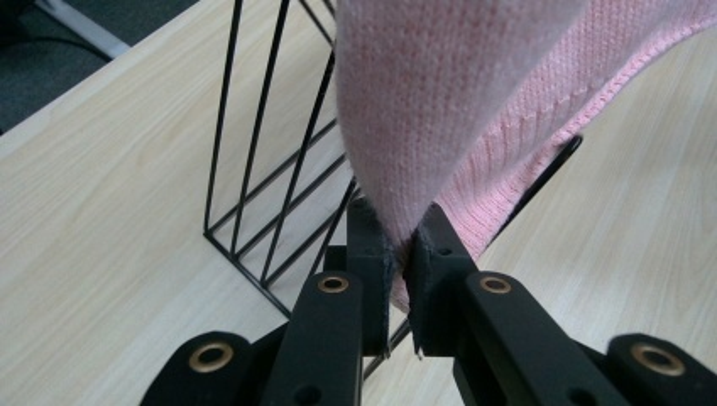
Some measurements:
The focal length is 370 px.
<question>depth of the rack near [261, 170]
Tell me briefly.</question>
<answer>It's about 317 mm away.</answer>
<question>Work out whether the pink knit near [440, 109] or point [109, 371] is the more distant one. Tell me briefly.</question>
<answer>Farther: point [109, 371]</answer>
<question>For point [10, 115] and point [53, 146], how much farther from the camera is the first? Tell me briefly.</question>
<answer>Looks like 850 mm.</answer>
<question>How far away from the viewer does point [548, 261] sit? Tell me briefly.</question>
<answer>The depth is 290 mm.</answer>
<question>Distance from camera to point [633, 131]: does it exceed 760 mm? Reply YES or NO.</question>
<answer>NO</answer>
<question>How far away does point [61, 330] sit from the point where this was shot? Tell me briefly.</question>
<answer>Roughly 257 mm from the viewpoint.</answer>
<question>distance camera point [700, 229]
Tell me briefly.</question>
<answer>I'd estimate 307 mm.</answer>
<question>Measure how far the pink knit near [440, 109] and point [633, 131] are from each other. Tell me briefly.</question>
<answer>374 mm or so.</answer>
